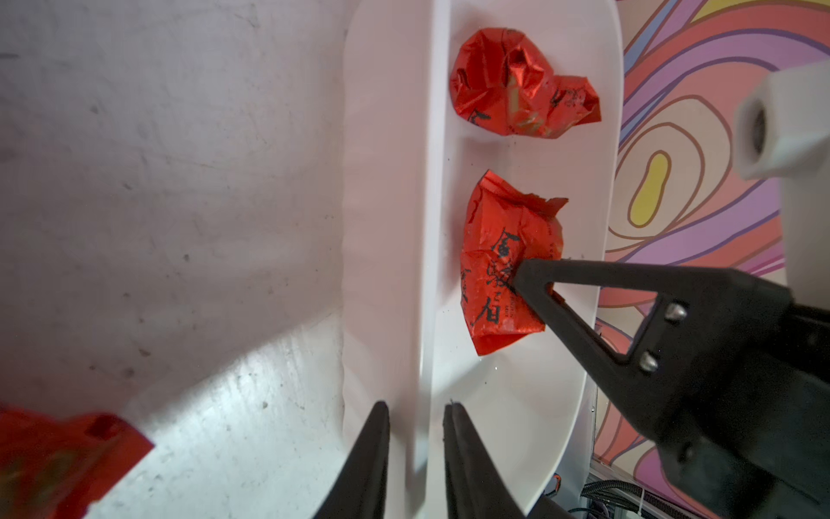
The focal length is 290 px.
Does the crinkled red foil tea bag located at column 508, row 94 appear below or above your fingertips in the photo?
In the photo, the crinkled red foil tea bag located at column 508, row 94 is above the fingertips.

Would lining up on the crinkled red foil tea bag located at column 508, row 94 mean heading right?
yes

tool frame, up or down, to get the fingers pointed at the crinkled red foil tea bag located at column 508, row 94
It's up.

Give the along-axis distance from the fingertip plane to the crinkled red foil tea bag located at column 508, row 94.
Around 9.8 cm to go.

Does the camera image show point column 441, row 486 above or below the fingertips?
In the camera image, point column 441, row 486 is below the fingertips.

